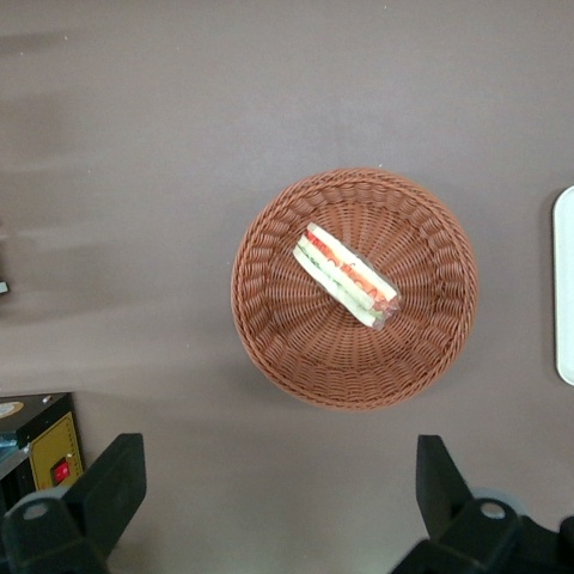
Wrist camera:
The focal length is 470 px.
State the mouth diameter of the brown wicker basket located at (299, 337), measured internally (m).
0.274 m
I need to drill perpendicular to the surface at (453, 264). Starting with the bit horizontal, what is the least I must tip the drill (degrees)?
30 deg
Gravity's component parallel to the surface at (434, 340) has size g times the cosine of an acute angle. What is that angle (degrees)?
34 deg
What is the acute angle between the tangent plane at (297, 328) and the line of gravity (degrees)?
87 deg
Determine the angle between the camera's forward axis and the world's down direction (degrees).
10 deg
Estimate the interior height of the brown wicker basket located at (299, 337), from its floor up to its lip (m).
0.050 m
